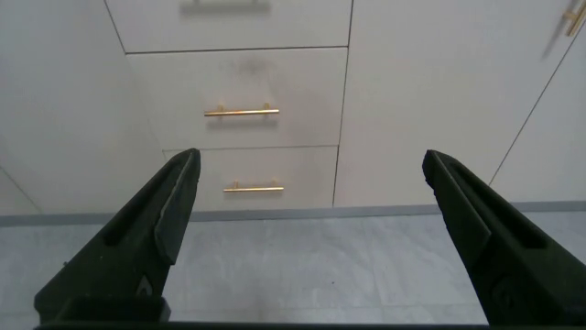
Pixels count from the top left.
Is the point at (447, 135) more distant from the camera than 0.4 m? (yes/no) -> yes
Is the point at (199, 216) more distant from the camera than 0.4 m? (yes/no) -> yes
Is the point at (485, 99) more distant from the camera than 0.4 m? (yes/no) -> yes
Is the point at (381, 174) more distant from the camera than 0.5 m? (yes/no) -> yes
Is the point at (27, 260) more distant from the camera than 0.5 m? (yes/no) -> yes
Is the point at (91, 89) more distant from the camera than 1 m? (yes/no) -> no
